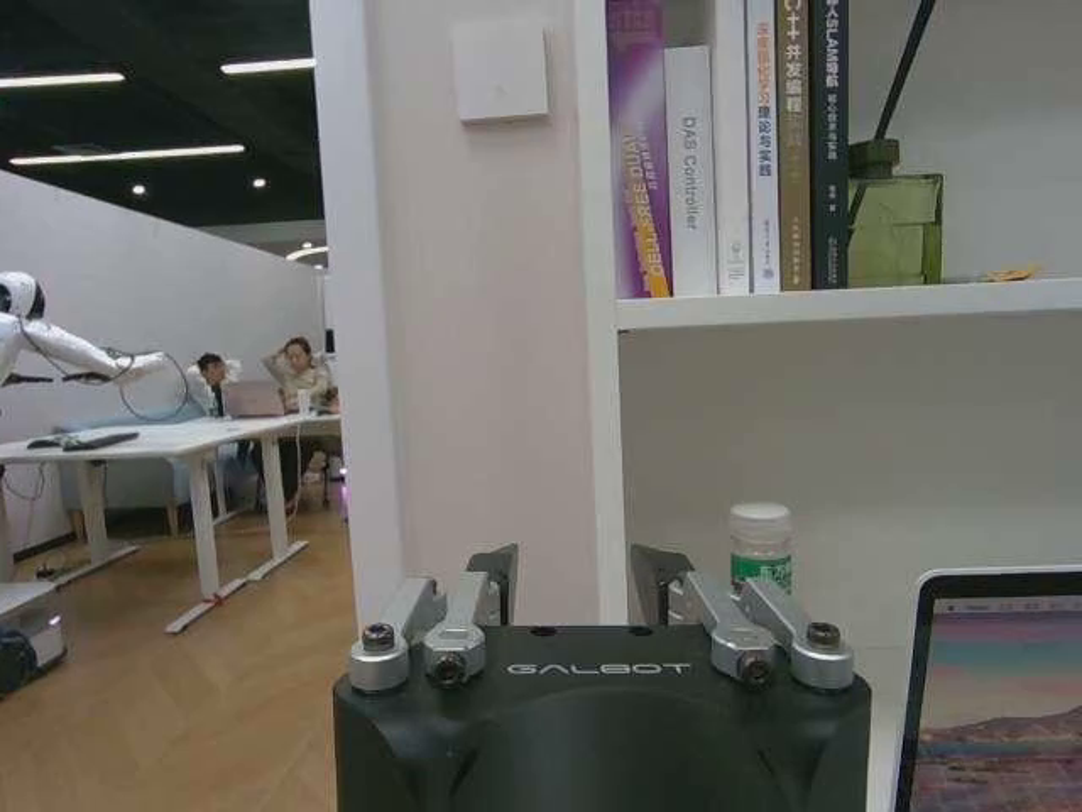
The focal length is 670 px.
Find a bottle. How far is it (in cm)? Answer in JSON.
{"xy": [761, 525], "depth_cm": 43.8}
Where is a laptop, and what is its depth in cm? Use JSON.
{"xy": [249, 398], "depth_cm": 394.2}
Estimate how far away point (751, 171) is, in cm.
44.5
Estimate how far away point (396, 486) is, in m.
0.67
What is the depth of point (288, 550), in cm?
342.3
